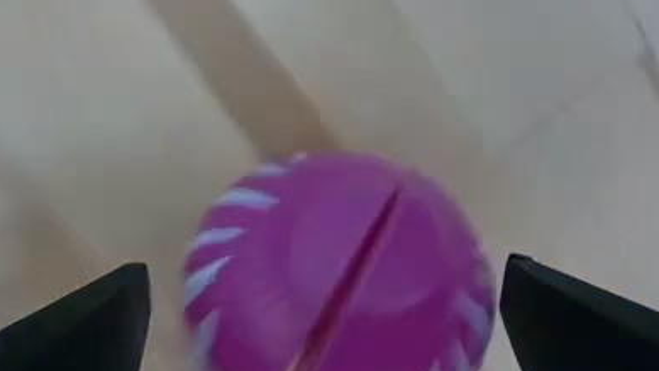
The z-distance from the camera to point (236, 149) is 4.7 inches.
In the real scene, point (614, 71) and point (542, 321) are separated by 2.7 inches, point to point.
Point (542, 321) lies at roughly 3.7 inches from the camera.
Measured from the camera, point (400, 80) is 4.9 inches away.
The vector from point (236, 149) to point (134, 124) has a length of 0.9 inches.
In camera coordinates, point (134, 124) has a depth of 4.5 inches.
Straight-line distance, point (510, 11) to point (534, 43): 0.4 inches.
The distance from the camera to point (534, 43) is 5.0 inches.
